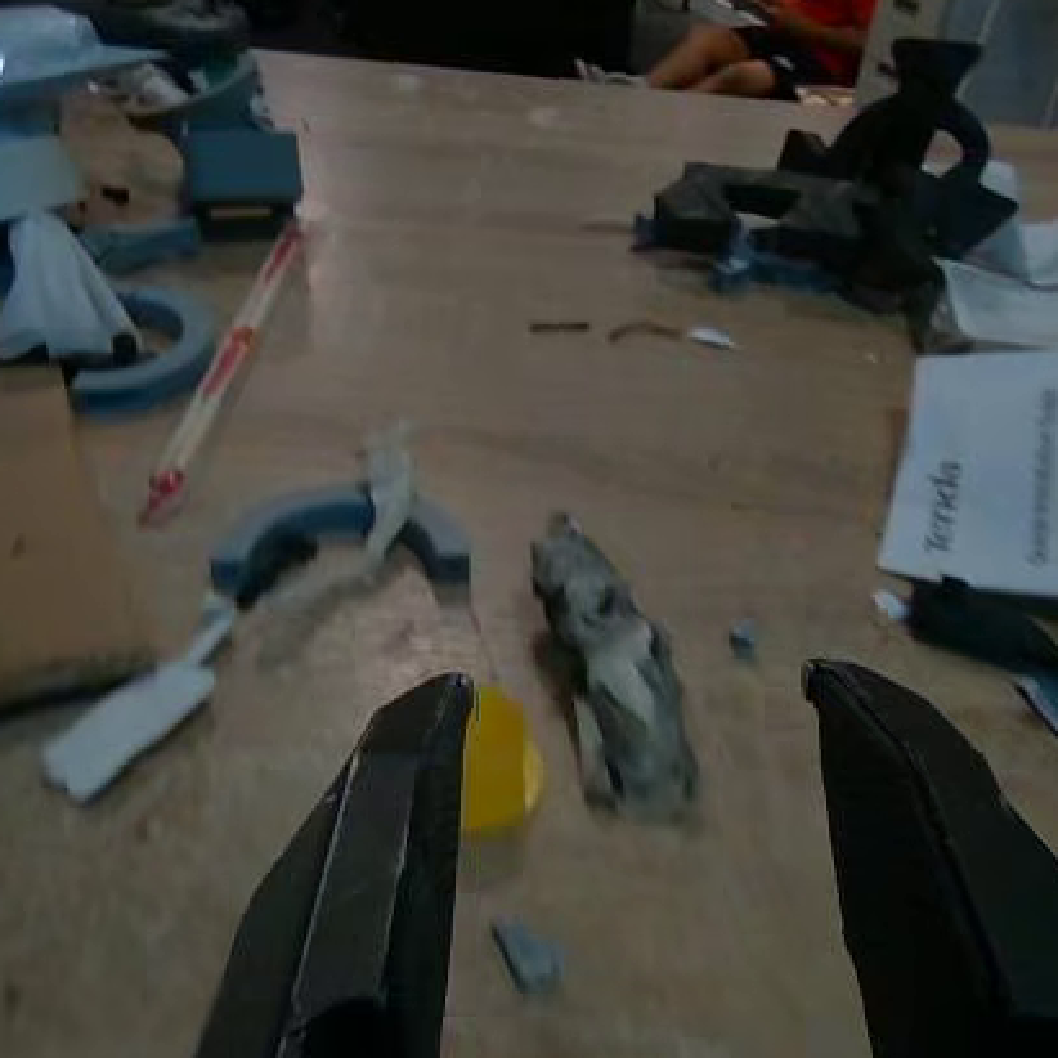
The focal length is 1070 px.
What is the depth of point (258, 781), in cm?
23.1
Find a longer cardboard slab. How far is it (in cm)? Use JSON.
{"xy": [27, 536], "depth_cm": 27.9}
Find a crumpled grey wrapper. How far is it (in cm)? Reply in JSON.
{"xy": [608, 655], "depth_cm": 24.6}
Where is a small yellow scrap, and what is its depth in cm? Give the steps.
Position in the image: (498, 755)
Edges: (500, 836), (505, 694)
Span in the image = √((505 − 500)² + (836 − 694)²) = 142 px
Physical span ≈ 3.0 cm
Depth = focal length × physical span ÷ span in the image = 1070 × 3.0 ÷ 142 = 22.6 cm
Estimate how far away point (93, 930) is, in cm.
20.1
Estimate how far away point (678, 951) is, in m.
0.21
